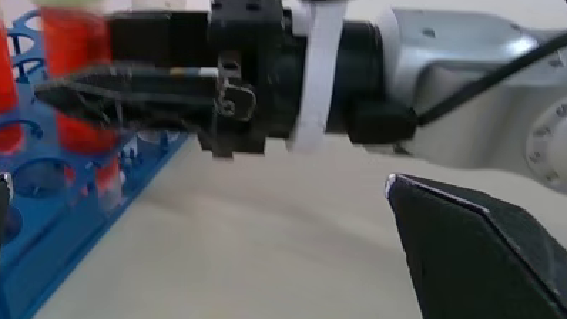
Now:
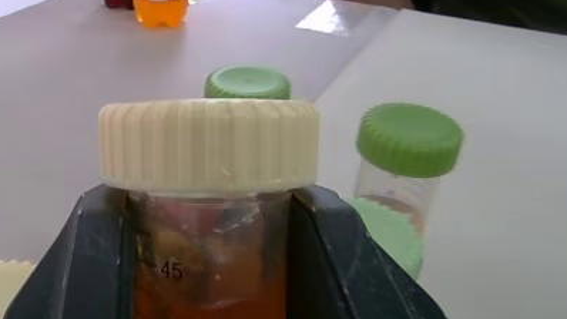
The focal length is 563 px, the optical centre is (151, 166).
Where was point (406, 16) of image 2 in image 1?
out of view
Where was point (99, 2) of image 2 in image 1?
out of view
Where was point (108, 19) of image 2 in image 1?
out of view
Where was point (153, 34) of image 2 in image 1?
out of view
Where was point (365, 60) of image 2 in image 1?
out of view
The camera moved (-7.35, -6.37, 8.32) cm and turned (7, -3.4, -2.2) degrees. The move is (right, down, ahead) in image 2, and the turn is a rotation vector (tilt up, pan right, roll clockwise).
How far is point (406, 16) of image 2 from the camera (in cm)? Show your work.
Same point in image 1: out of view, so can't triangulate
Estimated depth ≈ 69.7 cm
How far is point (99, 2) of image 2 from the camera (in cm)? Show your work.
Same point in image 1: out of view, so can't triangulate
Estimated depth ≈ 71.7 cm
